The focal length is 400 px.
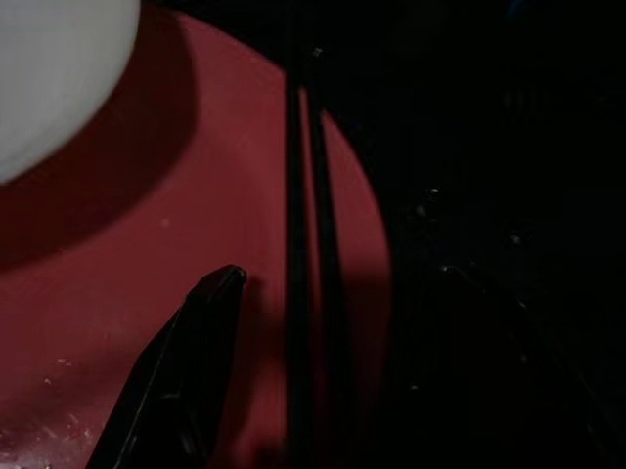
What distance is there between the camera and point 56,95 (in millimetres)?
116

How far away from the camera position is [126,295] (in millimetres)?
115

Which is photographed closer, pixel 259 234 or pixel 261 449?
pixel 261 449

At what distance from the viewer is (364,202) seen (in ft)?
0.433

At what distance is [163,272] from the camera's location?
0.394 feet

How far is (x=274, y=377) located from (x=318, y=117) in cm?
9.2

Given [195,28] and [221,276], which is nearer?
[221,276]

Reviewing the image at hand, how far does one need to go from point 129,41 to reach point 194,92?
36mm

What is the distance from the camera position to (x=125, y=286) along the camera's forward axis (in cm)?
11.6

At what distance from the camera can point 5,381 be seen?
100 mm

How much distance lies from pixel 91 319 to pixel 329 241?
0.072m

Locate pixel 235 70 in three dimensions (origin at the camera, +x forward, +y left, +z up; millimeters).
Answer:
(158, 33, 64)

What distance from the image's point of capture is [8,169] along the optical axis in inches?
4.02

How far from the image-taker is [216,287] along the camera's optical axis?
9.4 centimetres

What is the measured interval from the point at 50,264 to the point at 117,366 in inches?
1.49

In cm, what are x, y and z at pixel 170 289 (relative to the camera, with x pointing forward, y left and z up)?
(11.8, 4.4, -1.7)

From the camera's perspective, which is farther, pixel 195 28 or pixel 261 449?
pixel 195 28
